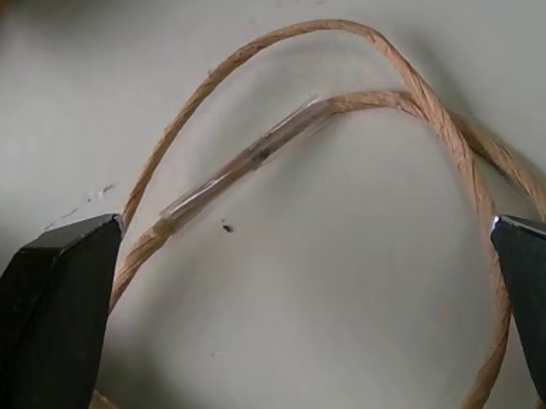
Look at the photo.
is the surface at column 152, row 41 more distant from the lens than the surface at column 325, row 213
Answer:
Yes.
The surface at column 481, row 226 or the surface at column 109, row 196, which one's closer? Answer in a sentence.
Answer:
The surface at column 481, row 226 is in front.
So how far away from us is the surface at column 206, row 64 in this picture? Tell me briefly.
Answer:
Roughly 0.149 m.
